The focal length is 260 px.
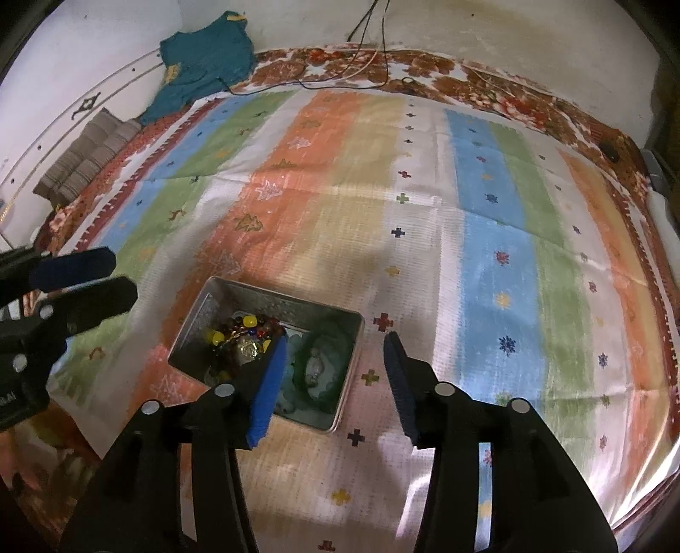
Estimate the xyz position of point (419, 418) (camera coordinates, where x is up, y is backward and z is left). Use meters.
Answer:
(-0.043, -0.069, -0.025)

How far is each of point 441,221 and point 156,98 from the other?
98.7cm

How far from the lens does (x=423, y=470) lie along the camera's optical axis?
170 mm

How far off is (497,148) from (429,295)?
0.403m

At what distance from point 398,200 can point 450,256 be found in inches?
4.08

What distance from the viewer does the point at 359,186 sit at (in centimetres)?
34.9

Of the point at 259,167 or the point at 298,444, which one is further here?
the point at 259,167

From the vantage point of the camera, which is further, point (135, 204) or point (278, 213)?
point (135, 204)

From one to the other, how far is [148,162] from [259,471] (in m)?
0.635

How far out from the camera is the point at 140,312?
0.827ft

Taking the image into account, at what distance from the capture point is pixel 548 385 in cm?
20.0

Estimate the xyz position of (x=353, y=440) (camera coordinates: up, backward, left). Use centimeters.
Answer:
(-13.6, -18.9, -1.2)

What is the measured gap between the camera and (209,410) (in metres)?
0.066

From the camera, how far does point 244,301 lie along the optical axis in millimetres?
231

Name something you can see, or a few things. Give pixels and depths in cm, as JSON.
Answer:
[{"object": "rectangular metal tin", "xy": [205, 316], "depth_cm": 21.2}]

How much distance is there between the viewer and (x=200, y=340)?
0.210 m

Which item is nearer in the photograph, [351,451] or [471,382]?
[351,451]

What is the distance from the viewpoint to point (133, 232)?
329 millimetres
